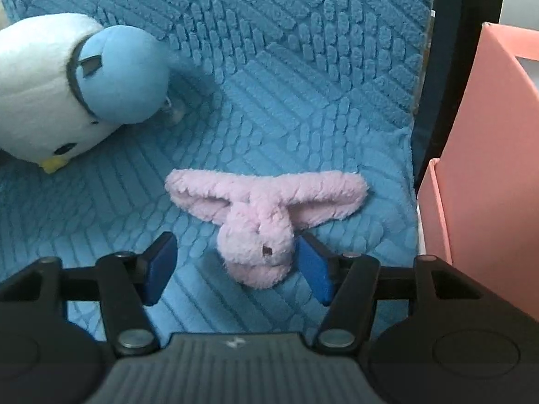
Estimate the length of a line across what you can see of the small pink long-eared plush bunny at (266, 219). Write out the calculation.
Physical span: about 5.8 cm
Endpoints: (265, 289), (267, 176)
Span in the image = sqrt((267 - 265)^2 + (289 - 176)^2) = 113 px
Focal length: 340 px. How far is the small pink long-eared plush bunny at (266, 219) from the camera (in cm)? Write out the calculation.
Depth = focal length * physical span / span in the image = 340 * 5.8 / 113 = 17.5 cm
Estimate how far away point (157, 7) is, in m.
0.217
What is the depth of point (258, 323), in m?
0.158
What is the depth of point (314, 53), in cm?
21.0
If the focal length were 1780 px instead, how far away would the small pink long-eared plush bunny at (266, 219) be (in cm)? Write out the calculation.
Depth = focal length * physical span / span in the image = 1780 * 5.8 / 113 = 91.4 cm
